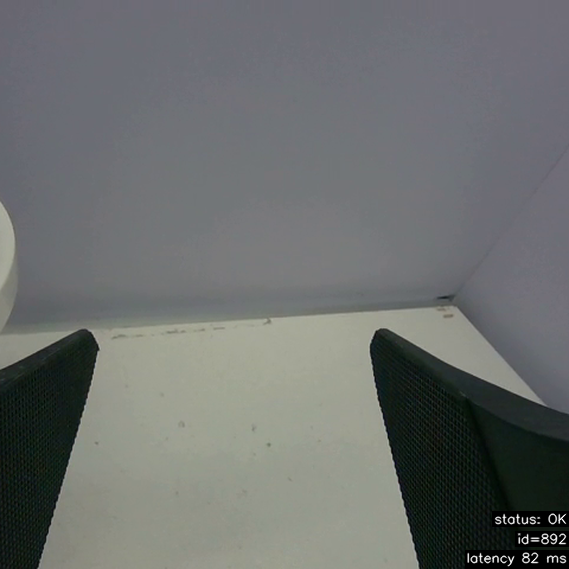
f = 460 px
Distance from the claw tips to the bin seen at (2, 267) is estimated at 18.0 cm.
